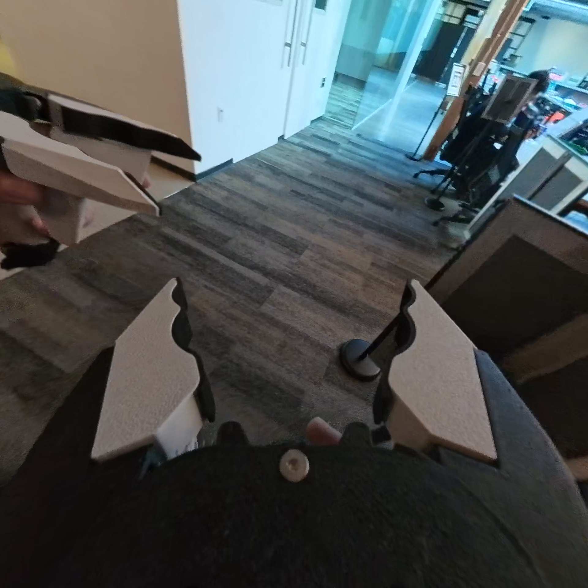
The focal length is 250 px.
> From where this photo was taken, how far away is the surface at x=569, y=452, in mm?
263 millimeters
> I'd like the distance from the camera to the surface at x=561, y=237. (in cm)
21.2 centimeters
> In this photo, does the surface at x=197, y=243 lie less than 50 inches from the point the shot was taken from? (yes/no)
no
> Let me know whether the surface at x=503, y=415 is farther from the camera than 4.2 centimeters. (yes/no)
yes
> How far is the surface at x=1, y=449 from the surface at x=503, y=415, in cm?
147.0 centimeters
